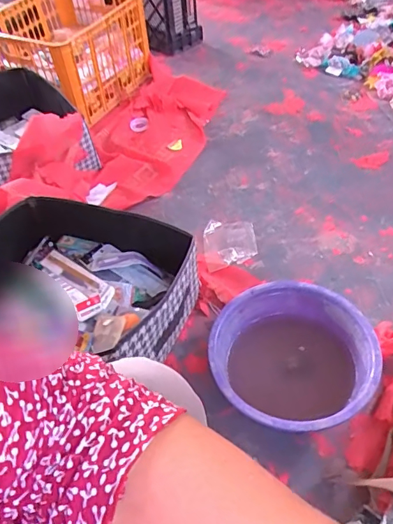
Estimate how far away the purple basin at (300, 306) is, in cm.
85.5
